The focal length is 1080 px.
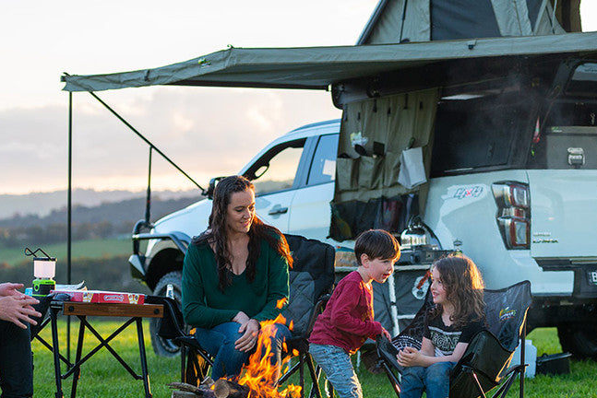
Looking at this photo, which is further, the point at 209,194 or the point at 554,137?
the point at 209,194

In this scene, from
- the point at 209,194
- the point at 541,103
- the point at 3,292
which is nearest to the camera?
the point at 3,292

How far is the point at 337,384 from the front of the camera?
16.5 feet

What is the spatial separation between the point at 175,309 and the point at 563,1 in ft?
14.5

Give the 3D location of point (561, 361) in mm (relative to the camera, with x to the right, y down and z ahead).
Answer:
(1824, 1128, 7533)

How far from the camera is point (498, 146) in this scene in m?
7.23

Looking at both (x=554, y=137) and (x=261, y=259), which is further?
(x=554, y=137)

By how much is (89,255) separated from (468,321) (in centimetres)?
2142

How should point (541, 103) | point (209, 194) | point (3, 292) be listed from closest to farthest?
point (3, 292)
point (541, 103)
point (209, 194)

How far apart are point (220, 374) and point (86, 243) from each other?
17.8 m

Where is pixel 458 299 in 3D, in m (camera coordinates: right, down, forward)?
(0.73, 0.46, 4.98)

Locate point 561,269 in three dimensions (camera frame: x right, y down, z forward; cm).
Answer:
(167, 45, 688)

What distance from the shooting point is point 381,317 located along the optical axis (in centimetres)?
703

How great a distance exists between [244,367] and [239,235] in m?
0.63

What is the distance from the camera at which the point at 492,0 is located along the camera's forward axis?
8067 millimetres

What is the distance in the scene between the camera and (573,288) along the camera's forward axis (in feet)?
22.6

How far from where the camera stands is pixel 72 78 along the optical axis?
318 inches

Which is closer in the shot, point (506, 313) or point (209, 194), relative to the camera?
point (506, 313)

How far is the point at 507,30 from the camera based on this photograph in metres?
7.90

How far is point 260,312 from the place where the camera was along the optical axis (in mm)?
5157

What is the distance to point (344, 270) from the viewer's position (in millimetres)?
6886

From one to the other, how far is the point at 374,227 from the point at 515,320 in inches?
117

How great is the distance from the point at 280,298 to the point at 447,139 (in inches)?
111
